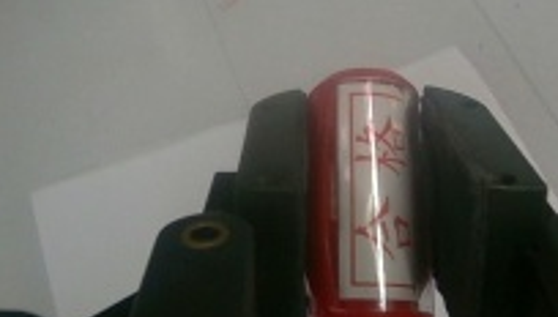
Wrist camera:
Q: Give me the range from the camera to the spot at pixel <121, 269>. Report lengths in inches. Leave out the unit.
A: 7.2
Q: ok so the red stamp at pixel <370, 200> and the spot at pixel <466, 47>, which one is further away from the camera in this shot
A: spot at pixel <466, 47>
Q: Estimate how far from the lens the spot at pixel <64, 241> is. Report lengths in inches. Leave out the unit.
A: 7.3
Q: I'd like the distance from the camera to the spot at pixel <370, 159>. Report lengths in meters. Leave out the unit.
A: 0.088
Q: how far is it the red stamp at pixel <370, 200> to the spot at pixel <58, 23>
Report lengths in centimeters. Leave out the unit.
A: 17.2
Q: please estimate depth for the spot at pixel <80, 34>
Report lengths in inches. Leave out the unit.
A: 8.5
